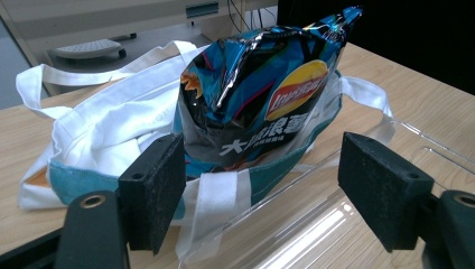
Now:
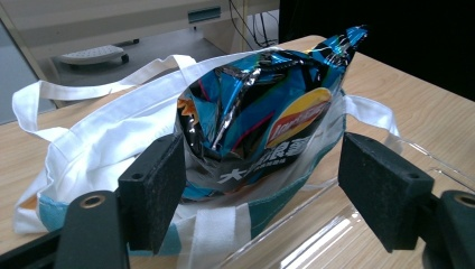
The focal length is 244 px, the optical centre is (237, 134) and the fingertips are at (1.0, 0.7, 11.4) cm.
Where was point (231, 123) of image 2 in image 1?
[234, 89]
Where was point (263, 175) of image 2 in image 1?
[262, 152]
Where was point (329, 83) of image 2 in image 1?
[326, 57]
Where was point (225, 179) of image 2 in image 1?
[227, 151]
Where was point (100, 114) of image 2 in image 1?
[102, 96]
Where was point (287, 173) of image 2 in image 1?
[285, 149]
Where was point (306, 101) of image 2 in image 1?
[304, 72]
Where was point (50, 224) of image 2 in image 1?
[60, 187]
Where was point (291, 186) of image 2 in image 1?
[290, 156]
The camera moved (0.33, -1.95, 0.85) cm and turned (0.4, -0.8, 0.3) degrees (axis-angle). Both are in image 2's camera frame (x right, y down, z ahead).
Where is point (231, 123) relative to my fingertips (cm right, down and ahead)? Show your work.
Match in image 1: (234, 89)
Lens distortion: small
Corrected for the turn = (234, 89) rotated by (-0.4, 0.8, -0.3) degrees = (237, 91)
Disparity in y = 91 - 123 = -32 px
Pixels from centre = 91 - 134 = -43 px
Depth = (focal length * move down - pixels from centre * move ahead) / disparity = (244 * (-1.95) - (-43) * 0.85) / (-32) = (-475.8 - (-36.55)) / (-32) = -439.25 / (-32) = 13.7 cm
Right of the camera = (x - centre x) * depth / focal length = (231 - 237) * 13.7 / 244 = -0.3 cm
Down from the camera = (y - centre y) * depth / focal length = (123 - 134) * 13.7 / 244 = -0.6 cm
Offset = (right, down, depth) - fingertips = (-0.3, -0.6, 13.7) - (1.0, 0.7, 11.4) = (-1.3, -1.3, 2.3) cm
Is that point where the fingertips would close? no
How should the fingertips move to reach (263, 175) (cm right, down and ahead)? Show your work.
Match in image 1: (262, 152)
Lens distortion: small
Corrected for the turn = (262, 152) rotated by (-0.4, 0.8, -0.3) degrees = (266, 154)
Disparity in y = 154 - 175 = -21 px
Pixels from centre = 154 - 134 = 20 px
Depth = (focal length * move down - pixels from centre * move ahead) / disparity = (244 * (-1.95) - 20 * 0.85) / (-21) = (-475.8 - 17) / (-21) = -492.8 / (-21) = 23.5 cm
Right of the camera = (x - centre x) * depth / focal length = (263 - 237) * 23.5 / 244 = 2.5 cm
Down from the camera = (y - centre y) * depth / focal length = (175 - 134) * 23.5 / 244 = 3.9 cm
Offset = (right, down, depth) - fingertips = (2.5, 3.9, 23.5) - (1.0, 0.7, 11.4) = (1.5, 3.2, 12.1) cm
Is that point where the fingertips would close? no
